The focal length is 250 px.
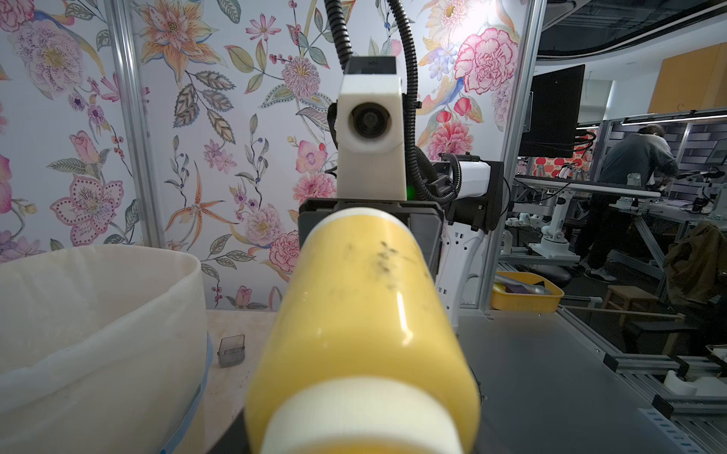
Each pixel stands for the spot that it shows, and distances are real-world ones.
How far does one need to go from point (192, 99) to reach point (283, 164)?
28.6cm

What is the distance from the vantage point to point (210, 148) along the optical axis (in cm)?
72.6

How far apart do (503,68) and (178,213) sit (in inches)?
39.73

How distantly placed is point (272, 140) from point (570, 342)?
98.4cm

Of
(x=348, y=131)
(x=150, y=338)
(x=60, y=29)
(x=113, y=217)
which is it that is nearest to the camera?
(x=348, y=131)

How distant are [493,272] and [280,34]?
886mm

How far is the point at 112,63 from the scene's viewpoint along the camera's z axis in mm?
637

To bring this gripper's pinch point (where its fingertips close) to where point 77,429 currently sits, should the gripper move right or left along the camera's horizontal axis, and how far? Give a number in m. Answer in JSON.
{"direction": "left", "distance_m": 0.233}

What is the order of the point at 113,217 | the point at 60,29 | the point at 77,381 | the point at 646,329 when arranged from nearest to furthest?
the point at 77,381 → the point at 60,29 → the point at 113,217 → the point at 646,329

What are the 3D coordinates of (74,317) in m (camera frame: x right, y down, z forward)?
(-0.405, 0.128, 0.361)

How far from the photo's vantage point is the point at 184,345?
11.72 inches

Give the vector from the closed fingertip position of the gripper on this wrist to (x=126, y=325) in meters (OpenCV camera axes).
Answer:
(-0.213, 0.039, 0.136)

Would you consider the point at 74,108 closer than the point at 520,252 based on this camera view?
Yes

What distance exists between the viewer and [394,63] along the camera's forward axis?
11.9cm

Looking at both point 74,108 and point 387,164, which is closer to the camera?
point 387,164

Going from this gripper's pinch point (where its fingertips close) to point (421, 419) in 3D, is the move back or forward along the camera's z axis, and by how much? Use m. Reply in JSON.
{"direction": "back", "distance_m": 0.051}

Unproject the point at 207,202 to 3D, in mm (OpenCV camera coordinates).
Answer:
(-458, -51, 766)

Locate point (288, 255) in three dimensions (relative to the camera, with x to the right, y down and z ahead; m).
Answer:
(-0.227, 0.102, 0.806)

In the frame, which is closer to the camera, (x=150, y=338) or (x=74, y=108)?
(x=150, y=338)

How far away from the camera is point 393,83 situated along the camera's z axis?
11.5 centimetres

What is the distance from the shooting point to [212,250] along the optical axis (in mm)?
802

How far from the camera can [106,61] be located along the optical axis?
62.4 centimetres

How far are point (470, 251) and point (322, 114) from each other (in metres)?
0.51

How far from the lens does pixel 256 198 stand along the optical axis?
763 millimetres

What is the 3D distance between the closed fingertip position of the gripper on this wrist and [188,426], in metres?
0.38

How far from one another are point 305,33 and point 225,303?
79.6 centimetres

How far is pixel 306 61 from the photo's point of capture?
675mm
